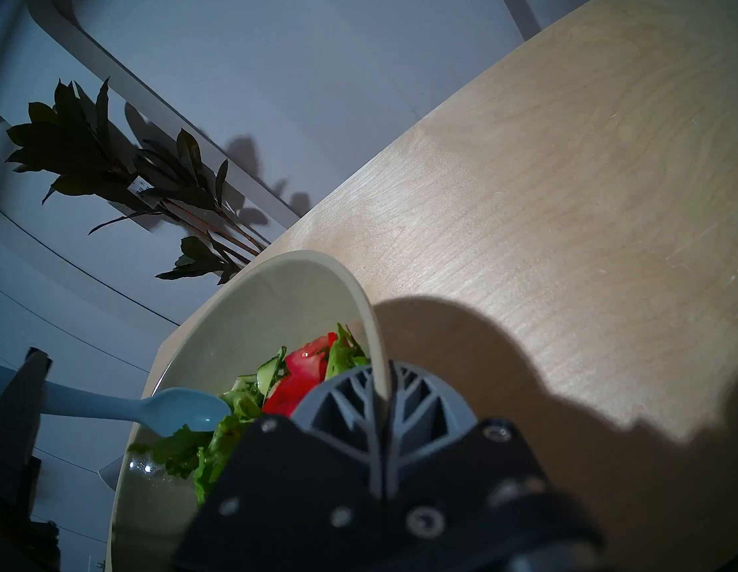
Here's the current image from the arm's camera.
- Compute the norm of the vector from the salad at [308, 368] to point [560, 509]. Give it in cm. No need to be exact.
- ~12 cm
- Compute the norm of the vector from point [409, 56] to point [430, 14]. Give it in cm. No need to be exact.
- ~17 cm
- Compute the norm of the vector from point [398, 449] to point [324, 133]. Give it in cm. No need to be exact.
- ~154 cm
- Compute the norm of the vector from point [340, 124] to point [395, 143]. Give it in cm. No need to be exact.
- ~116 cm
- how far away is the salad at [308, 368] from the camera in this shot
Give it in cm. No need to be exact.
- ~15 cm
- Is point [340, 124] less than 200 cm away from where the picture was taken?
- yes
